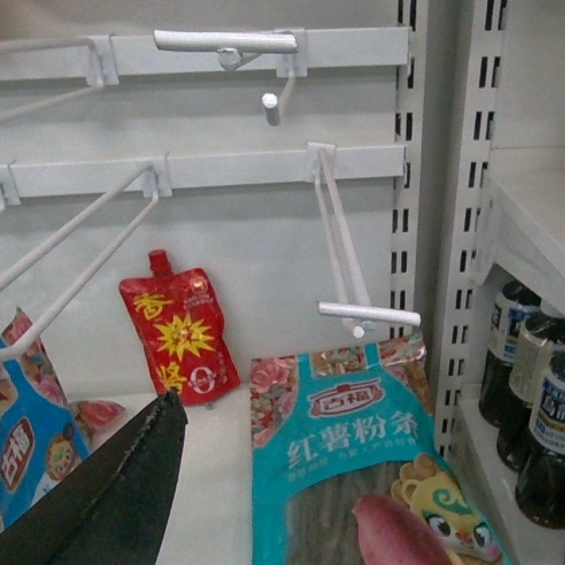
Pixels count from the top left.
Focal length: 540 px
The straight-line distance between the gripper tips and the teal noodle packet at pixel 363,483 is thirty-seven centimetres.
